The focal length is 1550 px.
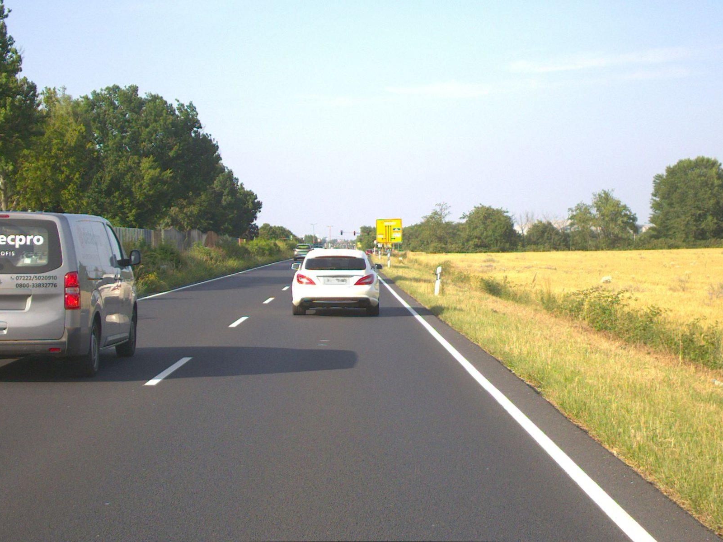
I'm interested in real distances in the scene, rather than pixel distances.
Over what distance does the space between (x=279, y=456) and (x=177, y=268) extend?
4571 cm

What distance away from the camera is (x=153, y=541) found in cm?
818

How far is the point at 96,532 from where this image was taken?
27.1 ft

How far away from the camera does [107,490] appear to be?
31.7ft

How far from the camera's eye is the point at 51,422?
1344cm

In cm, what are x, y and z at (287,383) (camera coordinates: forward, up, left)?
(1702, -123, 82)

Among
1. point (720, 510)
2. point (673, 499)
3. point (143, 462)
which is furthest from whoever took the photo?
point (143, 462)

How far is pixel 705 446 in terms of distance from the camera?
37.6 feet

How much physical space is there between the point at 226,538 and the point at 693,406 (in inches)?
301

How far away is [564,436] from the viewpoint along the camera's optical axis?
12.6 m

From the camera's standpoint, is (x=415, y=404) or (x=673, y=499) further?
(x=415, y=404)

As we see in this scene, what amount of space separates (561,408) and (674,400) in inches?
56.0

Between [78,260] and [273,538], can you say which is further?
[78,260]

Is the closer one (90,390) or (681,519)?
(681,519)

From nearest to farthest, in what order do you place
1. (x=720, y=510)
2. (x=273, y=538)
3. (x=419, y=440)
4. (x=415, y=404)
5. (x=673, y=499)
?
(x=273, y=538) < (x=720, y=510) < (x=673, y=499) < (x=419, y=440) < (x=415, y=404)

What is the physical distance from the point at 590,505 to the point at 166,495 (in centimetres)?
259

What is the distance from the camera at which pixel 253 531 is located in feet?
27.6

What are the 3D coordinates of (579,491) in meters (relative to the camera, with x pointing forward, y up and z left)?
(9.78, -1.39, -1.38)

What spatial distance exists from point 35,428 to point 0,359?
283cm

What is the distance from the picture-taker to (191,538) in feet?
26.9

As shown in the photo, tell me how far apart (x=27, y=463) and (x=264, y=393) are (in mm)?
5359

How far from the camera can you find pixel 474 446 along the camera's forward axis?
1186 centimetres

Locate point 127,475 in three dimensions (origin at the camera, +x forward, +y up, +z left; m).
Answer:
(10.38, -1.36, 1.57)
